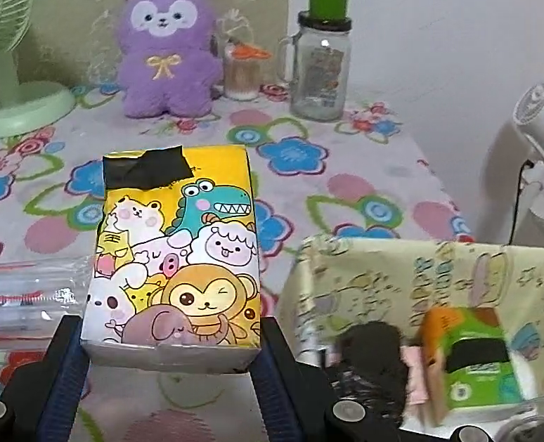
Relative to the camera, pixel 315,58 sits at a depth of 52.7 cm.
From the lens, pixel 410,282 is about 24.3 cm away.
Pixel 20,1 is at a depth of 38.3 cm.
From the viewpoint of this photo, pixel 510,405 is 20.4 cm away.
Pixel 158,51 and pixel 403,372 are 47.5 cm apart.
